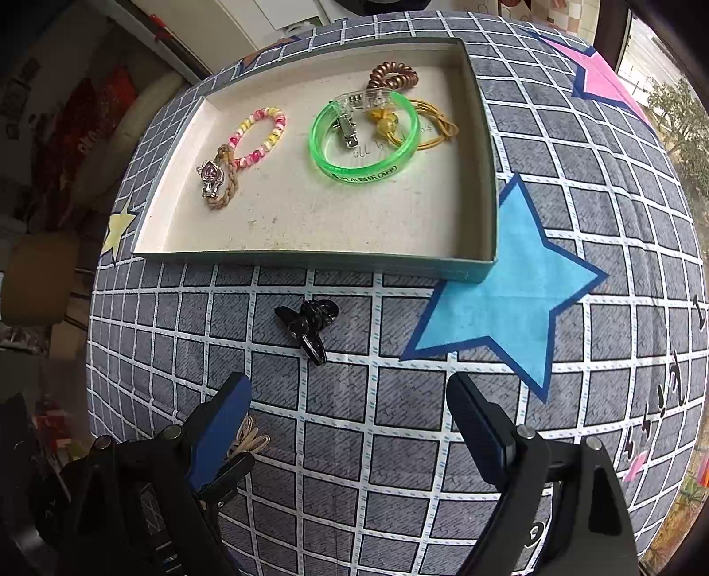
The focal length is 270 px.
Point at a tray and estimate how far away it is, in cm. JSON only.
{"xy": [309, 259], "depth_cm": 14.3}
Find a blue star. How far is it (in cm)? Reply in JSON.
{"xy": [509, 288], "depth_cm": 13.0}
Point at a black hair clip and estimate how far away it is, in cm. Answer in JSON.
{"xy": [307, 325], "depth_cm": 14.7}
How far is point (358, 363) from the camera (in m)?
0.15
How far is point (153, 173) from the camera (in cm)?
28.0
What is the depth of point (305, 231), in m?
0.17
